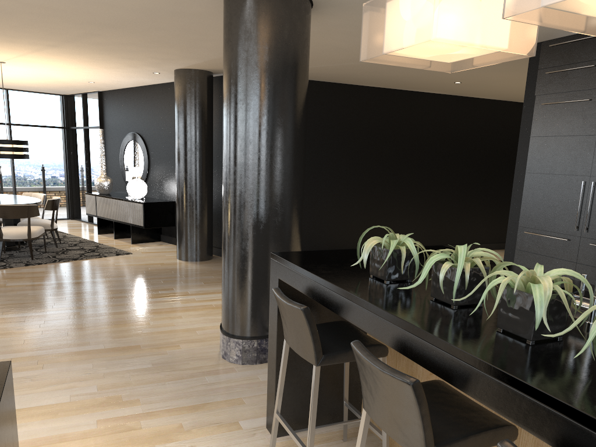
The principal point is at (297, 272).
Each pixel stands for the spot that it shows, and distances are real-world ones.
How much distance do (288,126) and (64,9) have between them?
230 centimetres

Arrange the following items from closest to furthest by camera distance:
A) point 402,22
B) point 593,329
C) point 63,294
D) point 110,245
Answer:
1. point 593,329
2. point 402,22
3. point 63,294
4. point 110,245

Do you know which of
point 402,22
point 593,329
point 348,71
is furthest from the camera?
point 348,71

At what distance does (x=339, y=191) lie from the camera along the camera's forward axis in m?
8.31

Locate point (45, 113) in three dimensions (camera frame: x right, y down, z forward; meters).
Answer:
(-5.46, -3.43, 11.08)

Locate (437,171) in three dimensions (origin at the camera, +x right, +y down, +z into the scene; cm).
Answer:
(244, -176, 899)

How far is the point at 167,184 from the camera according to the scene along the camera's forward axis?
29.6 ft

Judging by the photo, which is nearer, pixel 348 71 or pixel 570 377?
pixel 570 377

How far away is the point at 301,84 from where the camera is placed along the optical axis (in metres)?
3.83

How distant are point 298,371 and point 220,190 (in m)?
5.54

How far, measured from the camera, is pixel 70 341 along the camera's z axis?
170 inches

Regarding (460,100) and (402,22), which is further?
(460,100)

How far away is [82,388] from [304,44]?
2.91 metres

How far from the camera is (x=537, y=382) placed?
126 centimetres

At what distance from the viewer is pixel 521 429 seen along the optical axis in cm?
202

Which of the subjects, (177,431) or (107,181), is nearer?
(177,431)

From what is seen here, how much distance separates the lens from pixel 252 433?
3002 millimetres

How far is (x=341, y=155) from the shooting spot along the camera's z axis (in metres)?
8.19

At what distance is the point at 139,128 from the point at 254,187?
6.61 meters

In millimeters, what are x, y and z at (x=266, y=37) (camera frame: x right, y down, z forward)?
(-216, -1604, 3503)

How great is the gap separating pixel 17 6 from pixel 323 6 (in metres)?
2.57

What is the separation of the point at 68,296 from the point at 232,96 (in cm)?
326

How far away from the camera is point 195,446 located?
2854 millimetres
